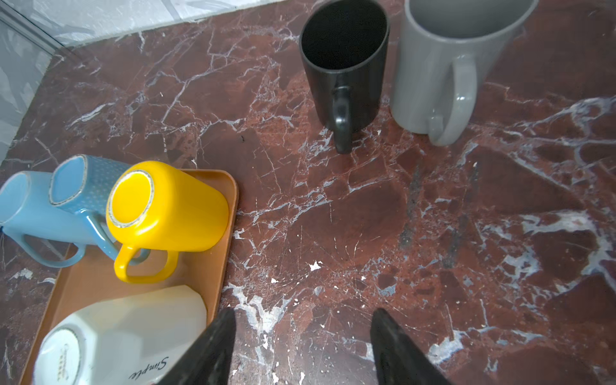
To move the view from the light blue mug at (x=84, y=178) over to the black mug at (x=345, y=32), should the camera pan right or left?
Right
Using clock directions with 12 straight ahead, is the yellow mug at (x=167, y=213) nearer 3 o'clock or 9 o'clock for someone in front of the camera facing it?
3 o'clock
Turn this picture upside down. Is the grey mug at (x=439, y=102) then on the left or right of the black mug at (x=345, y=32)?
Left
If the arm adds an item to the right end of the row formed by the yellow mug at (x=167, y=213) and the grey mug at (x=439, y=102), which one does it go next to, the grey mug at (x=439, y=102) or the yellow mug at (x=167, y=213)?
The grey mug
